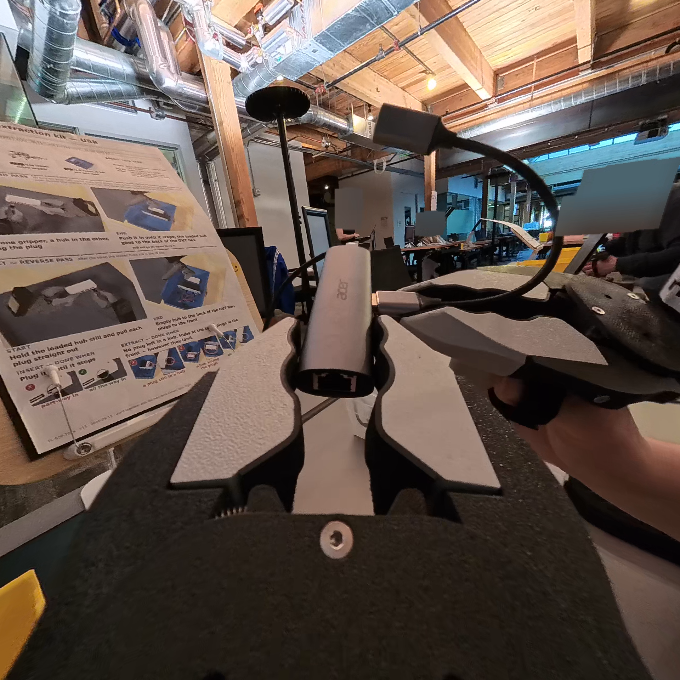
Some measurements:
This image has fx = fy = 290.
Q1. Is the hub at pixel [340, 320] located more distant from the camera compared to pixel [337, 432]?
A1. no

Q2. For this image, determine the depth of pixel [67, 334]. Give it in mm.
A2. The depth is 314 mm.

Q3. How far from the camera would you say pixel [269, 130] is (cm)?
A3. Somewhere near 486 cm.

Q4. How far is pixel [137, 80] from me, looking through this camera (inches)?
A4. I'd say 102 in.

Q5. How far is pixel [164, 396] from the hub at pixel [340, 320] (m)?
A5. approx 0.34 m

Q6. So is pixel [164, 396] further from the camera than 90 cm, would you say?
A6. no

